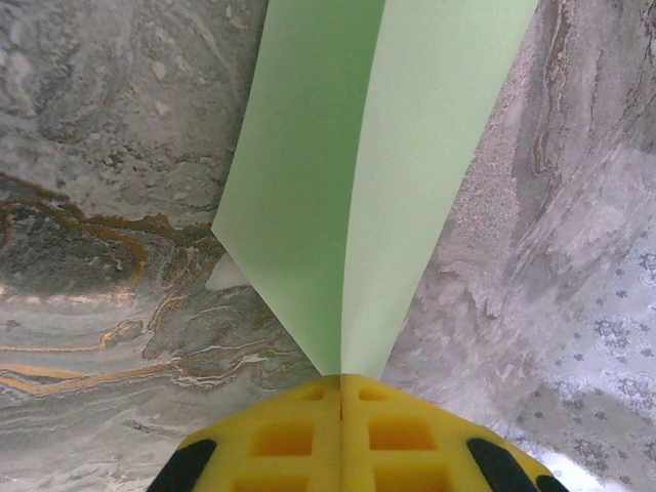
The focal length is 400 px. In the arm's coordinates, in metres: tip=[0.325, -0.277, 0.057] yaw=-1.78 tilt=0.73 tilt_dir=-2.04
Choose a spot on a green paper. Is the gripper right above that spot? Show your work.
Green paper: pixel (329, 127)
Where the gripper would land: (247, 305)
Error right in the image ≈ 0.015 m
Error up in the image ≈ 0.055 m
Image right, in the arm's axes = (cos(yaw), sin(yaw)) = (cos(-1.78), sin(-1.78)) = (-0.208, -0.978)
Image up, in the arm's axes = (-sin(yaw), cos(yaw)) = (0.978, -0.208)
Move = error right · image right + error up · image up = 0.015 · (-0.208, -0.978) + 0.055 · (0.978, -0.208) = (0.051, -0.026) m
Target = tip + move = (0.325, -0.277) + (0.051, -0.026) = (0.376, -0.303) m
Distance to move = √(0.051² + (-0.026)²) = 0.057 m
Lined up (within 0.02 m)? 0.057 ≥ 0.02, so no
